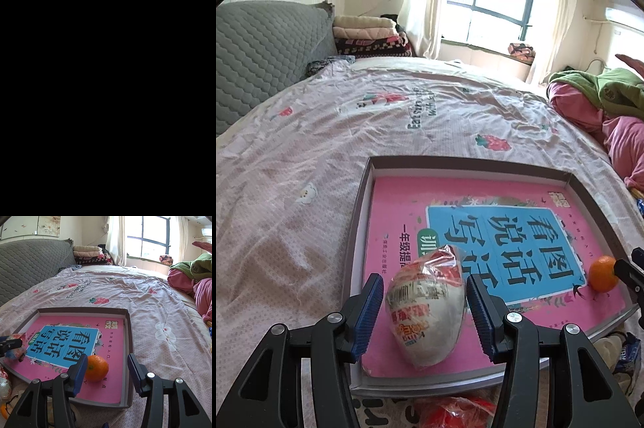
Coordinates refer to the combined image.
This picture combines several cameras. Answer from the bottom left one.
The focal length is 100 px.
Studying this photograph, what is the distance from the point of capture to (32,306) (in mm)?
348

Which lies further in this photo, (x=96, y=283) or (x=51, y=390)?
(x=96, y=283)

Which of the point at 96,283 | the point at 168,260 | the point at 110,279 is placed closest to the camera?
the point at 96,283

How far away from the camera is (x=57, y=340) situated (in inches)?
8.21

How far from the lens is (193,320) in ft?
0.845

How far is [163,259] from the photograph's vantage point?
1.974 metres

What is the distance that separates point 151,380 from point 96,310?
0.769 feet

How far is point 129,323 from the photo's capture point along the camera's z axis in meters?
0.213

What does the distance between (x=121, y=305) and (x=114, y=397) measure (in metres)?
0.294

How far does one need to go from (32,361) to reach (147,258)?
9.898ft

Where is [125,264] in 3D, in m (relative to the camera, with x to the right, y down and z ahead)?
(0.484, -1.478, 2.208)

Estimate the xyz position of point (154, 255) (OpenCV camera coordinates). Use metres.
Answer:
(1.538, -2.188, 2.455)

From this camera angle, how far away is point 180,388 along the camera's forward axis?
46 mm

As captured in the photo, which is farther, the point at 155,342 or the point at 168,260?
the point at 168,260

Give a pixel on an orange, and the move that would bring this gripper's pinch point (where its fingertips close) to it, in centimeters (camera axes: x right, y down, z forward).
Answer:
(97, 370), offset (-1.6, 1.8, -0.3)

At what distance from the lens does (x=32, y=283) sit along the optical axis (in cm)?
72.4

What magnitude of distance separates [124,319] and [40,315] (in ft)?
0.932

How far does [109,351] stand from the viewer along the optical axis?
18.4cm

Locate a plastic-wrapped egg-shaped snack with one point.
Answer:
(15, 354)

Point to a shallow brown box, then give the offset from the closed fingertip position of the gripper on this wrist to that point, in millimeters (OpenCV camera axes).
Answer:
[129, 330], offset (44, -31, 71)
